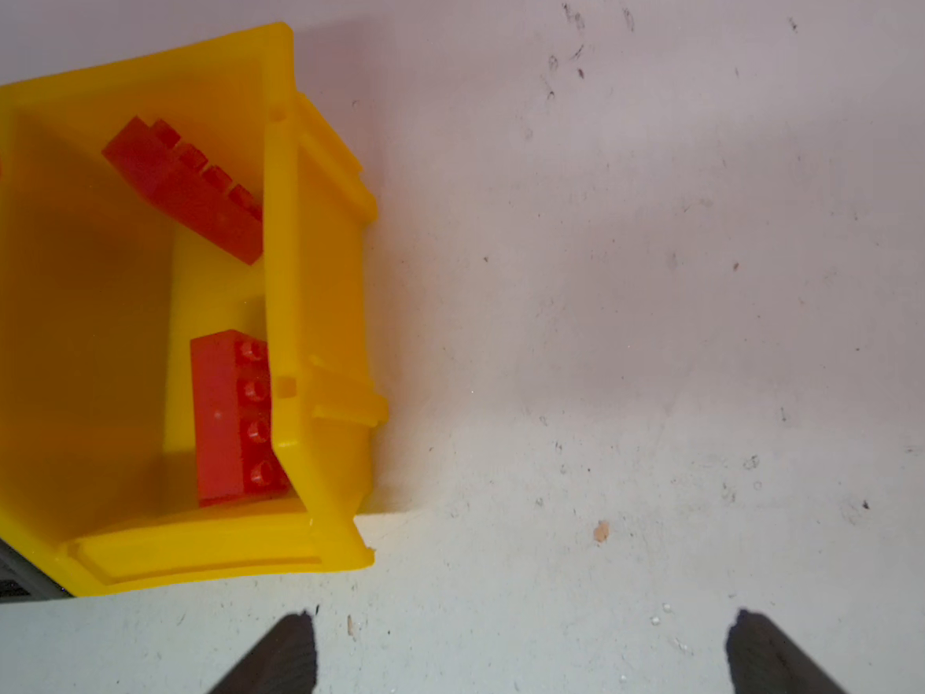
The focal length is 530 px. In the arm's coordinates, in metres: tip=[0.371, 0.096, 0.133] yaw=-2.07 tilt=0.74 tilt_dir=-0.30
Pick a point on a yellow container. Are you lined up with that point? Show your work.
Yellow container: pixel (71, 434)
Going straight down, the gripper lands at: (564, 557)
Error right in the picture ≈ -0.183 m
Error up in the picture ≈ 0.045 m
Picture right, in the arm's axes = (cos(yaw), sin(yaw)) = (cos(-2.07), sin(-2.07)) = (-0.479, -0.878)
Picture up, in the arm's axes = (-sin(yaw), cos(yaw)) = (0.878, -0.479)
Move = error right × picture right + error up × picture up = -0.183 × (-0.479, -0.878) + 0.045 × (0.878, -0.479) = (0.127, 0.139) m
New position = tip + move = (0.371, 0.096) + (0.127, 0.139) = (0.498, 0.235) m
Distance to move = √(0.127² + 0.139²) = 0.188 m
Lined up (within 0.02 m)? 0.188 ≥ 0.02, so no
